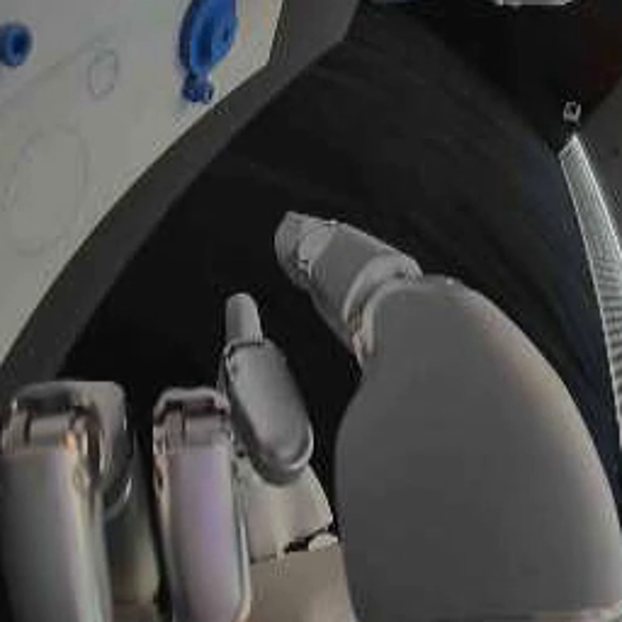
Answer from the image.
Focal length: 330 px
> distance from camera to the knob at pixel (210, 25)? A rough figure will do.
201 millimetres
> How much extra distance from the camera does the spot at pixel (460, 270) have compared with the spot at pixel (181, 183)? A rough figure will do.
674 millimetres
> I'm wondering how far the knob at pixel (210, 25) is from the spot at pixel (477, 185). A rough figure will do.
1398 millimetres
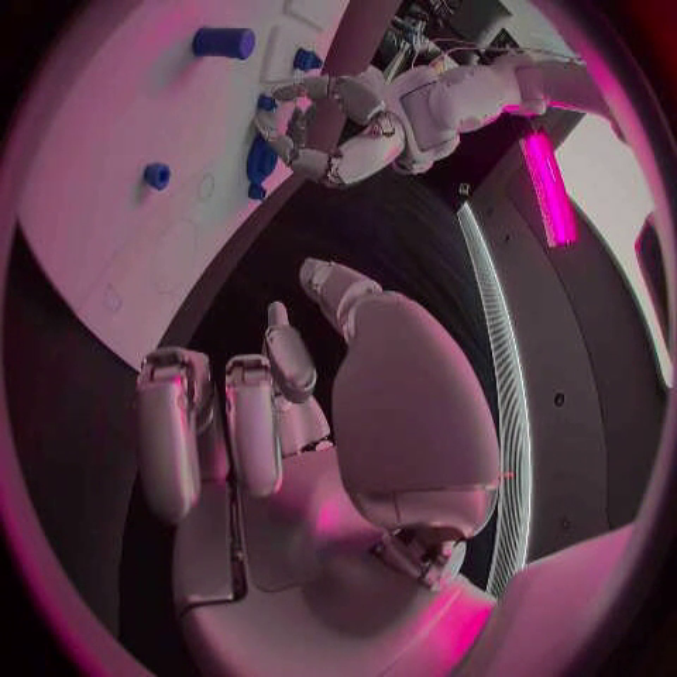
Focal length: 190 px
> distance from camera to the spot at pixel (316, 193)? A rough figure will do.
1021 millimetres
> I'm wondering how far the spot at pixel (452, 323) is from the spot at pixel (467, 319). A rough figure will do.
275 millimetres
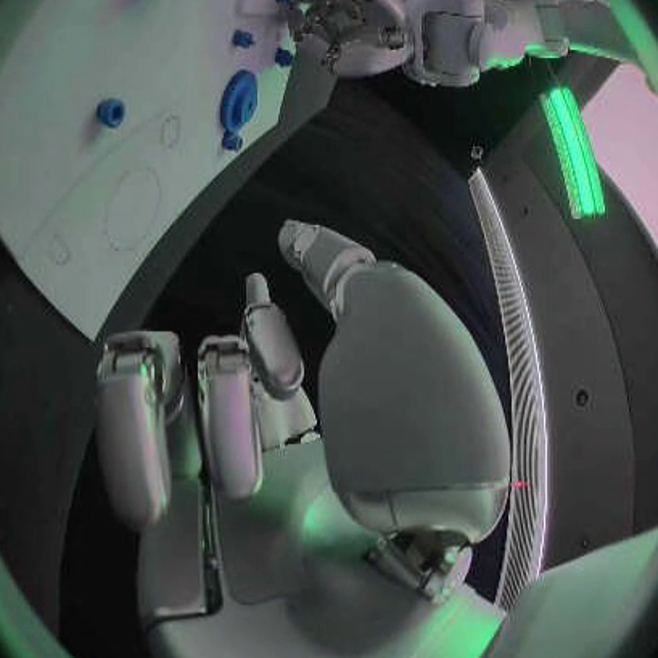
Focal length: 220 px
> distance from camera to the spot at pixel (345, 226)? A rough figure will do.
908 millimetres
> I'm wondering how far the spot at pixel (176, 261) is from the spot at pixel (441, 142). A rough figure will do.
3374 millimetres
